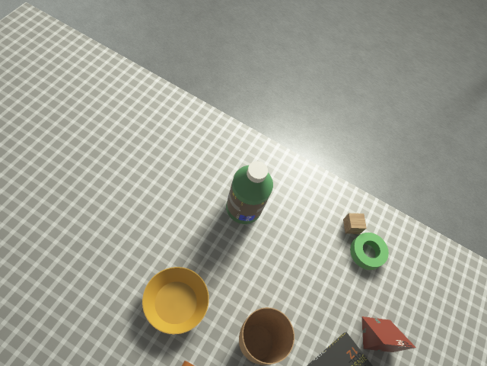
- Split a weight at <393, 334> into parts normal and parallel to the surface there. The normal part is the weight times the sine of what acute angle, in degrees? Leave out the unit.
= 35
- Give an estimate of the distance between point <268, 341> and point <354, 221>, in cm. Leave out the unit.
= 25.1
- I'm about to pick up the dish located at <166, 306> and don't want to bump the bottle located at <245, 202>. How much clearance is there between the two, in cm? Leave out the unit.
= 11.9
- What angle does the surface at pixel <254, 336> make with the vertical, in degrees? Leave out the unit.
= 90
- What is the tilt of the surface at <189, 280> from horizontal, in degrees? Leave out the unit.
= 55
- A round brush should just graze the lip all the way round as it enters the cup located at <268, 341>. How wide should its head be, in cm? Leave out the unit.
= 6.8
